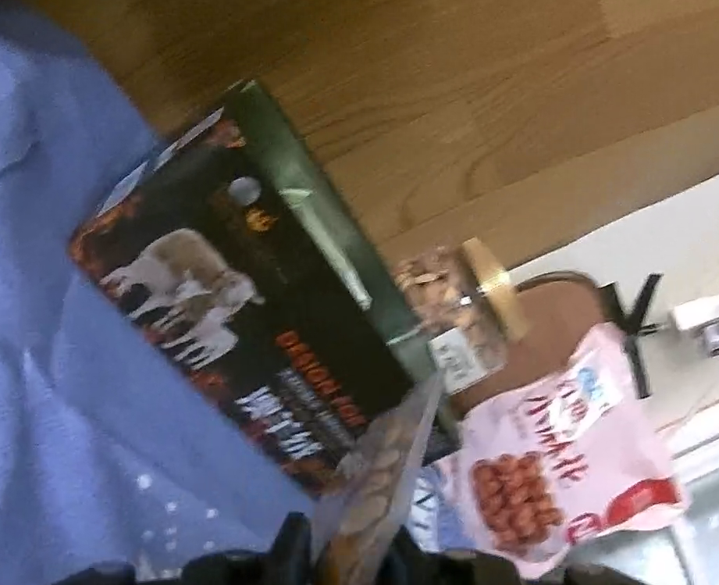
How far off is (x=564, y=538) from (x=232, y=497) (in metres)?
0.435

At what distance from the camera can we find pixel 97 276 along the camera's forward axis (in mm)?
217

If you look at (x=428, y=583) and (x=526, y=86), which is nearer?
(x=428, y=583)

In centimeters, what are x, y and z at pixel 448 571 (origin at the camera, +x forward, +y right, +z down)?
(9.7, 1.7, 5.0)

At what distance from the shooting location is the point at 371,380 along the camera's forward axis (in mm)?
262

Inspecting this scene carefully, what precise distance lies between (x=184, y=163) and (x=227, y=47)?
19.0 centimetres

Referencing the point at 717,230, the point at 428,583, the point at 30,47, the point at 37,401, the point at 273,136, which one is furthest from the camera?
the point at 717,230

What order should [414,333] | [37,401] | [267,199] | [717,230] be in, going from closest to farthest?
[37,401] → [267,199] → [414,333] → [717,230]

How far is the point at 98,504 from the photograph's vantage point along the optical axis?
158 millimetres

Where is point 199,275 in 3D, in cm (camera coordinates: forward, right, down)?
(22.4, -6.3, -0.8)

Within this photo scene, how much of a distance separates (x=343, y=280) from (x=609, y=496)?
17.55 inches

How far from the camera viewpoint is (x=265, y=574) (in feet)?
0.302

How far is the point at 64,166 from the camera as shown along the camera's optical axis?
0.752 feet

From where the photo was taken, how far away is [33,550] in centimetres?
12.7

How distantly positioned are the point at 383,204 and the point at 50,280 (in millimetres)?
304

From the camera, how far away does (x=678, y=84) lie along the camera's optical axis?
1.297 feet

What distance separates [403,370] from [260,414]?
0.229 feet

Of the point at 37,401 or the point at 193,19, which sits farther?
the point at 193,19

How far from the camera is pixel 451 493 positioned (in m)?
0.562

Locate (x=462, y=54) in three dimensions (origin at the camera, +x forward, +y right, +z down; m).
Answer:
(0.378, 0.070, -0.168)

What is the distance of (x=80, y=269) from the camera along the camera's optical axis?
214 millimetres

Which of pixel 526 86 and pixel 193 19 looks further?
pixel 526 86

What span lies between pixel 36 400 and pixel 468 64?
34.5 centimetres
